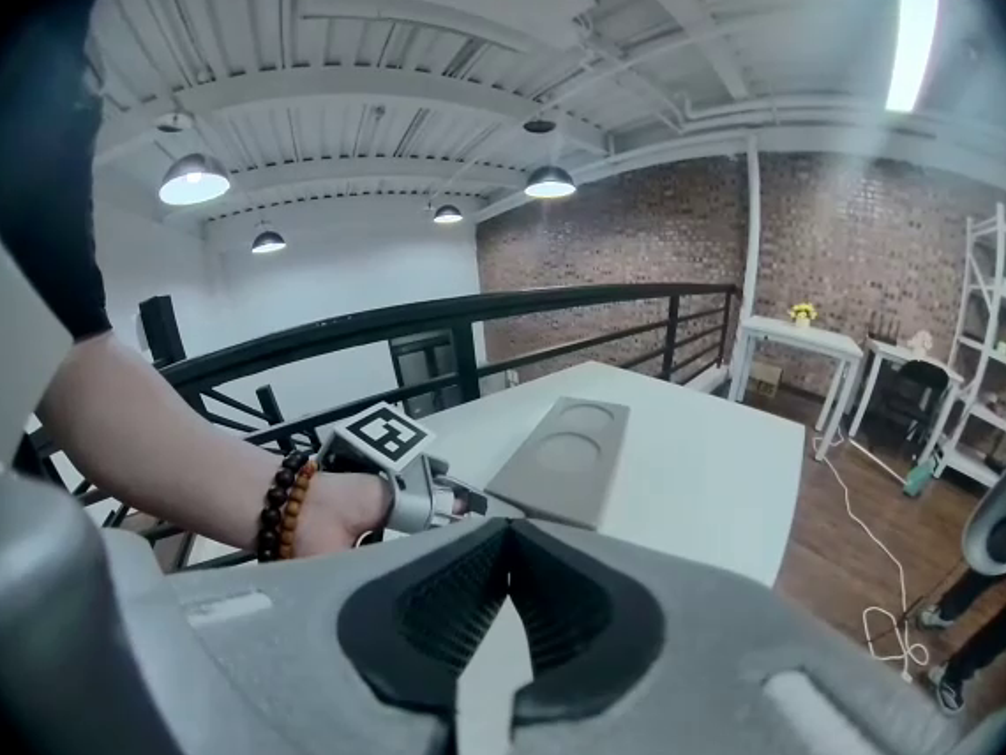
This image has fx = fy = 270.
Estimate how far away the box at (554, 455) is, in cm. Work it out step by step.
True span: about 11.7 cm
Edges: (519, 447), (616, 470)
Span in pixels = sqrt((616 - 519)^2 + (470 - 447)^2) = 100 px
Depth = focal length * true span / span in pixels = 270 * 11.7 / 100 = 31.6 cm
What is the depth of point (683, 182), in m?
2.157
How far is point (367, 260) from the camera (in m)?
4.243
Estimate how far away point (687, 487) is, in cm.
31.2
